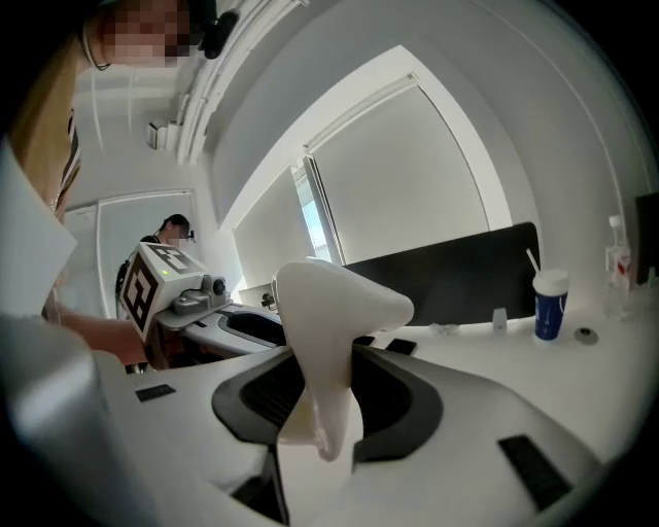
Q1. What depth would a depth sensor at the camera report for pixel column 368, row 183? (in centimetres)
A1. 68.9 cm.

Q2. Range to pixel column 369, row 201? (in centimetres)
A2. 70.9 cm.

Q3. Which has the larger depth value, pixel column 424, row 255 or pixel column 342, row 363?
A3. Pixel column 424, row 255.

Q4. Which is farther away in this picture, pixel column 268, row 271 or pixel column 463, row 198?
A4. Pixel column 268, row 271.

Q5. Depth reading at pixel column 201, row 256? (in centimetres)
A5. 142.1 cm.

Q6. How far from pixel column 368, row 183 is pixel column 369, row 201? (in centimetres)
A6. 8.6 cm.

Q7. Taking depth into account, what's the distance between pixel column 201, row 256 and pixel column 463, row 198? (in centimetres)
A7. 216.8 cm.

